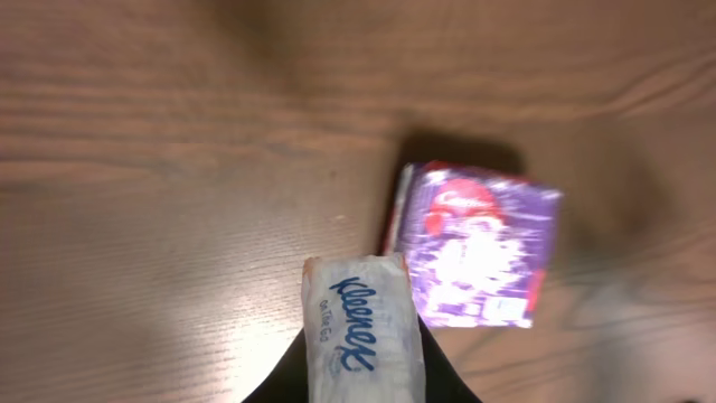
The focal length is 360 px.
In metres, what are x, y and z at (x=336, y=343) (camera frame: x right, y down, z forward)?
(-0.005, 0.029, 0.074)

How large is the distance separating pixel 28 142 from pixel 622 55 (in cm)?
48.8

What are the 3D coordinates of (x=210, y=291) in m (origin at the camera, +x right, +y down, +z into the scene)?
(-0.113, 0.067, 0.272)

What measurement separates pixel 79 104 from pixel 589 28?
414 millimetres

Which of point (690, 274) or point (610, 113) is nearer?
point (610, 113)

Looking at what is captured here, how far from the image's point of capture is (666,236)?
0.408 meters

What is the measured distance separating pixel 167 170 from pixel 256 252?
3.37 inches

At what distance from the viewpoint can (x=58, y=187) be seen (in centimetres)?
23.4

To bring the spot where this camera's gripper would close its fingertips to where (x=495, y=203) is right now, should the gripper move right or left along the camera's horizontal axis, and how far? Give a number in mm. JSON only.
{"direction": "right", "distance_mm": 97}

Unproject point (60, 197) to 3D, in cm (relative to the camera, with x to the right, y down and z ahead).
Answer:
(-19.6, -0.3, 23.5)

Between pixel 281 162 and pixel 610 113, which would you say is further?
pixel 610 113

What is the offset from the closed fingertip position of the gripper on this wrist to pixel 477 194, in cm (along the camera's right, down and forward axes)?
(8.2, -3.9, 16.0)

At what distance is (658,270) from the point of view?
16.27 inches

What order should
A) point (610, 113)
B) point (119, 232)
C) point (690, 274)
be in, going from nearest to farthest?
1. point (119, 232)
2. point (610, 113)
3. point (690, 274)

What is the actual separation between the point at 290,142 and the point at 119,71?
0.118 meters

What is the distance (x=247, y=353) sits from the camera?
289 millimetres

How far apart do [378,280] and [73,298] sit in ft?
0.861

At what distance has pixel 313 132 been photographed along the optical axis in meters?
0.275

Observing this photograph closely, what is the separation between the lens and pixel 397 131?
11.56 inches

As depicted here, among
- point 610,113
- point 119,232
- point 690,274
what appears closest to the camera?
point 119,232

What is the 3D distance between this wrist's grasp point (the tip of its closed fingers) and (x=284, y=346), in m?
0.227

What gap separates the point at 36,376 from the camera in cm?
24.8

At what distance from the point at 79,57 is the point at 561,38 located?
374 millimetres

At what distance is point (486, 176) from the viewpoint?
0.263 m

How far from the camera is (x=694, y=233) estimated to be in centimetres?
42.1

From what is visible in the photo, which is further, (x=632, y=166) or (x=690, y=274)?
(x=690, y=274)

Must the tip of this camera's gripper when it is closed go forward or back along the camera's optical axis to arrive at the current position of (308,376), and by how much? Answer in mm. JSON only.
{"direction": "back", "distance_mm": 32}
